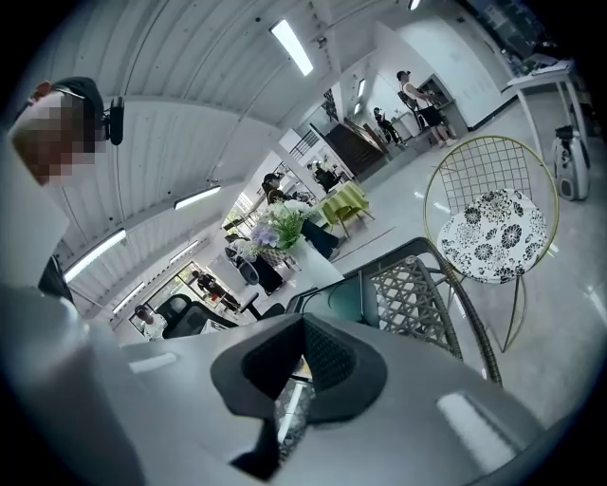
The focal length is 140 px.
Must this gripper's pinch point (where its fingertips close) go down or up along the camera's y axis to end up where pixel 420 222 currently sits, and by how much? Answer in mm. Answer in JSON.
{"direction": "up", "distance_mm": 279}

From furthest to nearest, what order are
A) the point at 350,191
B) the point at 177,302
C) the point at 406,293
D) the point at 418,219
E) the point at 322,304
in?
the point at 350,191 → the point at 418,219 → the point at 177,302 → the point at 322,304 → the point at 406,293

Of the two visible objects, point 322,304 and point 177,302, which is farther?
point 177,302

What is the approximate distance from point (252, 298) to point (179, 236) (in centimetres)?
414.3

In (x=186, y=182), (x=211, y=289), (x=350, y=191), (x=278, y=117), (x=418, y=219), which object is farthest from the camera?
(x=211, y=289)

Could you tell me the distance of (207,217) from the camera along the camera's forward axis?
4325 millimetres

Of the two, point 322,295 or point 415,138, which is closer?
point 322,295

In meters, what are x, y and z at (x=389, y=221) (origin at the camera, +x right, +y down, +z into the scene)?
(1.180, -0.297, 1.776)

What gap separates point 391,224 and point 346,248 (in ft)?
2.377

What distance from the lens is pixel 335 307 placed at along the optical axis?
33.8 cm

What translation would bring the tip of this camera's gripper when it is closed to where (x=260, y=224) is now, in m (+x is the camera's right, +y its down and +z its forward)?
(-0.112, -0.106, 0.282)

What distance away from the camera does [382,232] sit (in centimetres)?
172.1

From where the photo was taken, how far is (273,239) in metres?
0.373

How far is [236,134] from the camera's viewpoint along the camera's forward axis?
2.276 meters

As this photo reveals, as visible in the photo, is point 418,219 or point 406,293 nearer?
point 406,293

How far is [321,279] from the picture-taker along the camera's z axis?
0.442 metres

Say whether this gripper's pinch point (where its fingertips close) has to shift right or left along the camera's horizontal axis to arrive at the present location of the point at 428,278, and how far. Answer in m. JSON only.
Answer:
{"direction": "right", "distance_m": 0.311}

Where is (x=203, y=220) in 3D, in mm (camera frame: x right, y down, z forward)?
(-3348, -760, 4218)

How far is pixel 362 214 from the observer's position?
2.605 metres

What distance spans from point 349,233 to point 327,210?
0.623m

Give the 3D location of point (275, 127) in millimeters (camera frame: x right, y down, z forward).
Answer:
(-644, -2704, 2783)

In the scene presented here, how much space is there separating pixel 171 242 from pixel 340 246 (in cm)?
463.0

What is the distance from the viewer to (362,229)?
7.201 feet

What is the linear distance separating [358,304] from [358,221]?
2.468 meters

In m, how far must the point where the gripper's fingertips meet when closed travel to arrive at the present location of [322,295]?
0.335

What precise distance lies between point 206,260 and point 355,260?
5.685m

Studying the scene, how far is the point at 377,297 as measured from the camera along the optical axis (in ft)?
1.120
